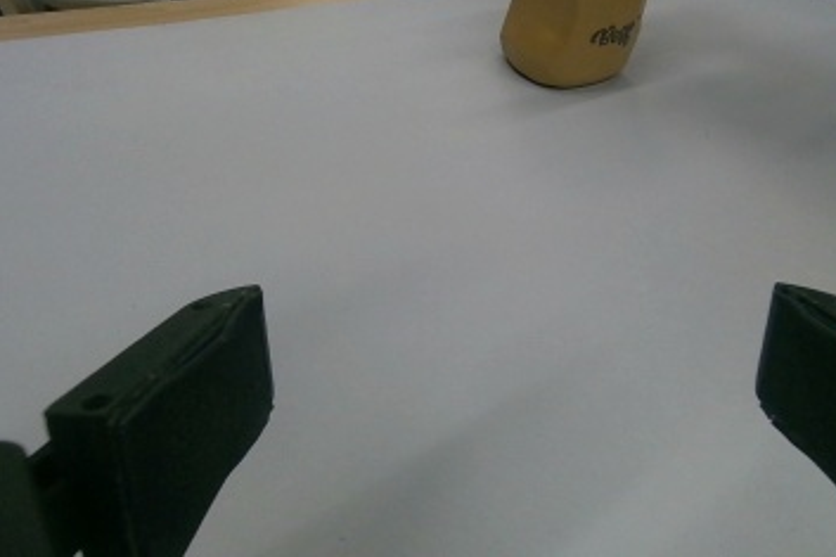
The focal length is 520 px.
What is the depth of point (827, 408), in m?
0.077
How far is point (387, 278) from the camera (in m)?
0.194
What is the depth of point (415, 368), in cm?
16.9
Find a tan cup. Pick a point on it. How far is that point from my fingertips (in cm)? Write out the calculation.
Where the fingertips would meet: pixel (503, 306), depth ≈ 11.4 cm
Tan cup: pixel (571, 27), depth ≈ 28.7 cm
Ahead = object depth - fingertip depth = 28.7 - 11.4 = 17.3 cm
Right of the fingertips ≈ 5.3 cm
Down from the fingertips ≈ -14.5 cm
Distance = sqrt(ahead^2 + right^2 + down^2) = sqrt(17.3^2 + 5.3^2 + (-14.5)^2) = 23.2 cm
